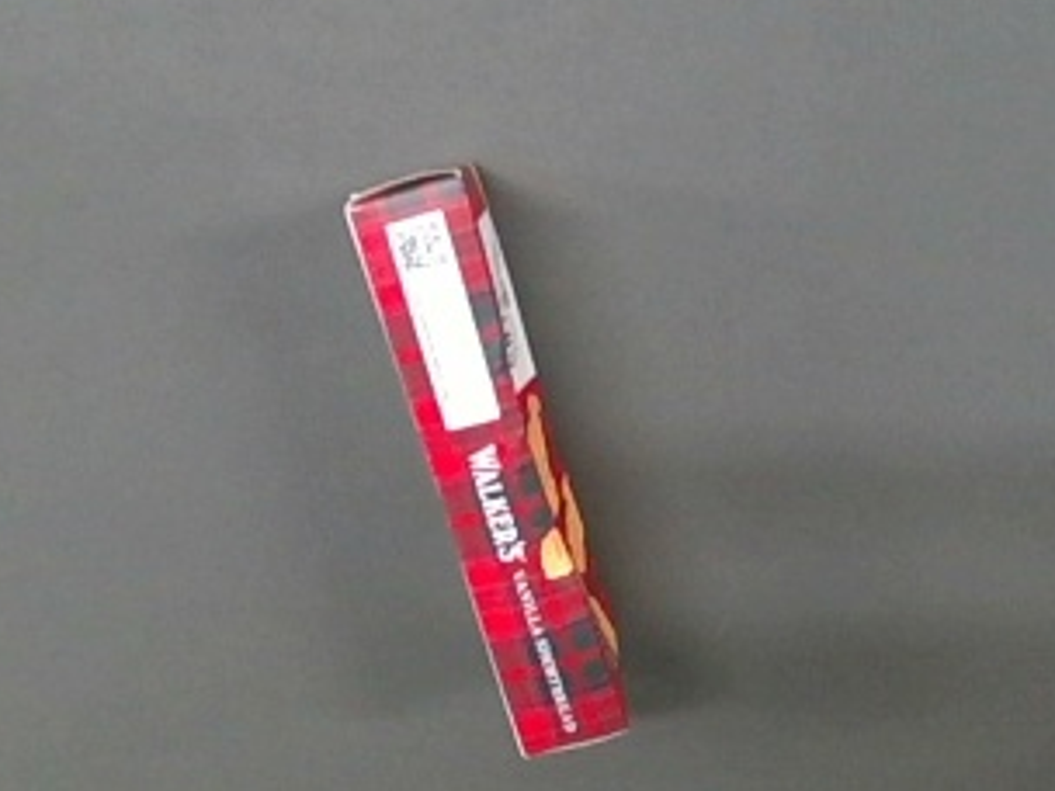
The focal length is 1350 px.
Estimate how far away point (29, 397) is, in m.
0.57
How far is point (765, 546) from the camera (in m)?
0.57
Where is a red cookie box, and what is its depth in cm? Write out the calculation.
Position in the image: (501, 463)
Edges: (406, 180), (590, 741)
Apparent size = √((590 - 406)² + (741 - 180)²) = 590 px
True size ≈ 21.0 cm
Distance from the camera = focal length × true size / apparent size = 1350 × 21.0 / 590 = 48.1 cm
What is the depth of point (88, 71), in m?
0.54
